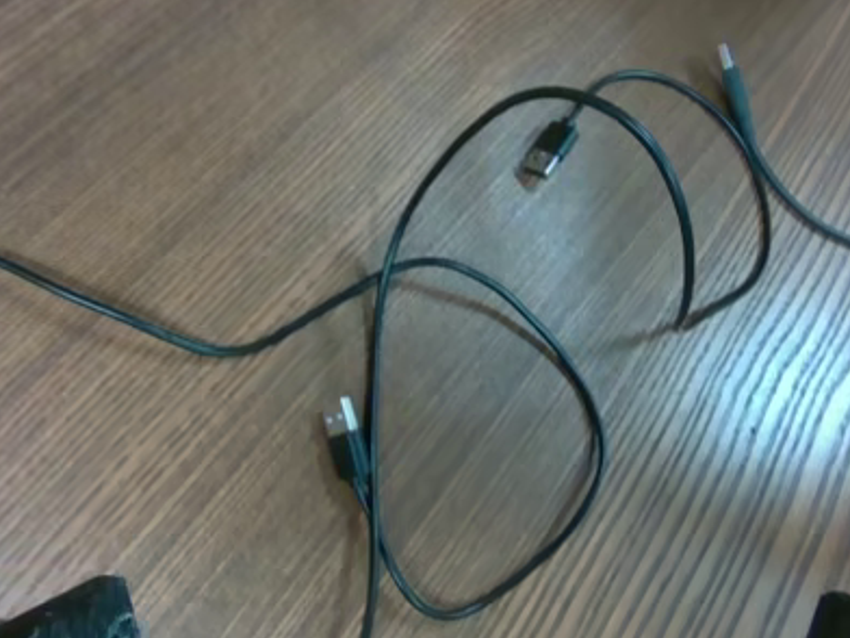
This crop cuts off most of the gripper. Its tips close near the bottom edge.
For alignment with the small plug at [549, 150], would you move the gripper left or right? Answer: right
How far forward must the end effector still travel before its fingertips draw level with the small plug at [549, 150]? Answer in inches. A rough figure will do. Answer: 10
